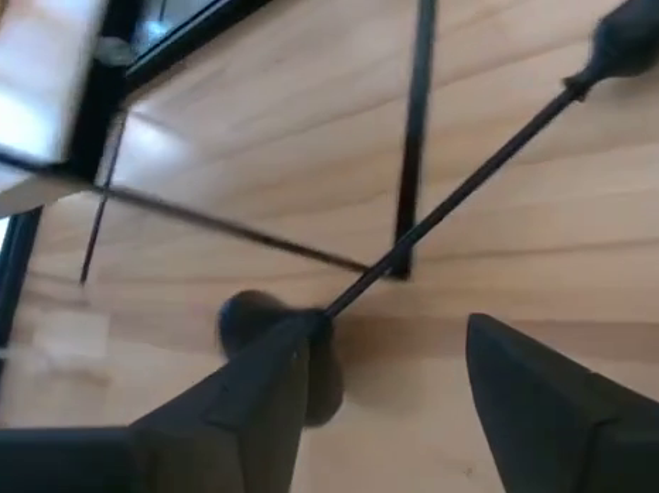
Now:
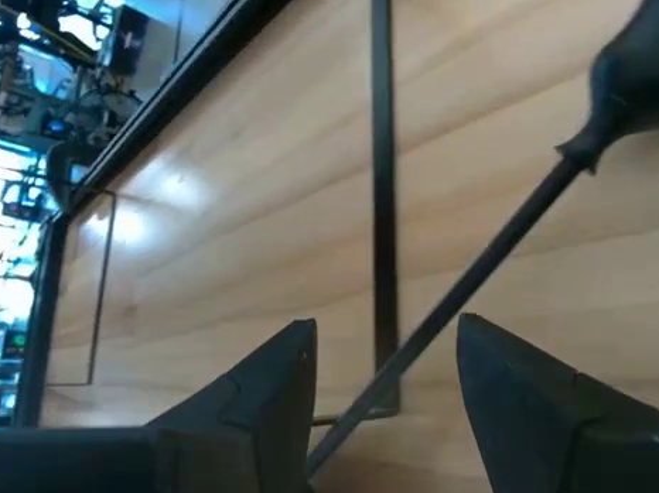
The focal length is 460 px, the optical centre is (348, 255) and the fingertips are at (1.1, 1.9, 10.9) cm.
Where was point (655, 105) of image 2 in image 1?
[633, 56]
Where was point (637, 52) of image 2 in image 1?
[625, 23]
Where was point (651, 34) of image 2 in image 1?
[635, 8]
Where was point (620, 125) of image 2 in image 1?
[608, 67]
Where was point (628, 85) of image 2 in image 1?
[618, 42]
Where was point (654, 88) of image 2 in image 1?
[632, 43]
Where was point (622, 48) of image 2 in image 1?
[616, 19]
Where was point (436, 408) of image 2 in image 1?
[443, 278]
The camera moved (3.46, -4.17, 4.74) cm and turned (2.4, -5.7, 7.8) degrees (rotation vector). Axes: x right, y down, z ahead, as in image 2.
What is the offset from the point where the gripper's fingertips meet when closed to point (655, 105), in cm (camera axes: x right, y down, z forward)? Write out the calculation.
Same point in image 1: (633, 56)
Lens distortion: small
Without the rotation = (633, 56) rotated by (-2.4, 5.7, -7.8) degrees = (663, 25)
Shift in y = 25 - 105 = -80 px
Pixels from centre = 25 - 255 = -230 px
Depth = (focal length * move down - pixels from centre * move ahead) / shift = (460 * (-4.17) - (-230) * 4.74) / (-80) = (-1918.2 - (-1090.2)) / (-80) = -828 / (-80) = 10.3 cm
Right of the camera = (x - centre x) * depth / focal length = (655 - 348) * 10.3 / 460 = 6.9 cm
Down from the camera = (y - centre y) * depth / focal length = (105 - 255) * 10.3 / 460 = -3.4 cm
From the fingertips = (right, down, depth) - fingertips = (6.9, -3.4, 10.3) - (1.1, 1.9, 10.9) = (5.8, -5.3, -0.6) cm
Is that point where the fingertips would close? no
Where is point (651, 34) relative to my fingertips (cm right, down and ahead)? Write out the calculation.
Same point in image 1: (635, 8)
Lens distortion: small
Without the rotation = (635, 8) rotated by (-2.4, 5.7, -7.8) degrees = (657, -24)
Shift in y = -24 - 34 = -58 px
Pixels from centre = -24 - 255 = -279 px
Depth = (focal length * move down - pixels from centre * move ahead) / shift = (460 * (-4.17) - (-279) * 4.74) / (-58) = (-1918.2 - (-1322.46)) / (-58) = -595.74 / (-58) = 10.3 cm
Right of the camera = (x - centre x) * depth / focal length = (651 - 348) * 10.3 / 460 = 6.8 cm
Down from the camera = (y - centre y) * depth / focal length = (34 - 255) * 10.3 / 460 = -4.9 cm
From the fingertips = (right, down, depth) - fingertips = (6.8, -4.9, 10.3) - (1.1, 1.9, 10.9) = (5.7, -6.8, -0.6) cm
Is that point where the fingertips would close? no
